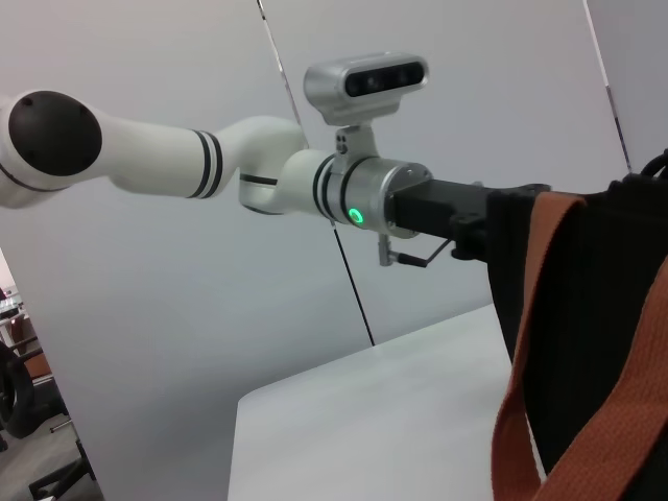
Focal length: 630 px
Depth to the spot at (171, 96), please. Reply in plain English.

31.2 in from the camera.

What depth does the camera see the spot at (47, 231) at? Reply in plain English.

Depth: 31.0 in.

Checking: how far is the spot at (305, 247) from my camera right now? Reply in plain English.

I'd say 33.0 in.

Can you tell how far the spot at (392, 48) is from the camera? Reply in plain English.

Estimated at 32.6 in.

Looking at this photo, what's the depth of the spot at (135, 361)? Reply in plain English.

32.3 in from the camera.

dist the spot at (47, 231) to the spot at (171, 96)? Reply in plain English.

Somewhere around 8.9 in.

Which of these two is further from the camera: the spot at (478, 382), the spot at (102, 98)? Reply in plain English.

The spot at (102, 98) is the farther one.

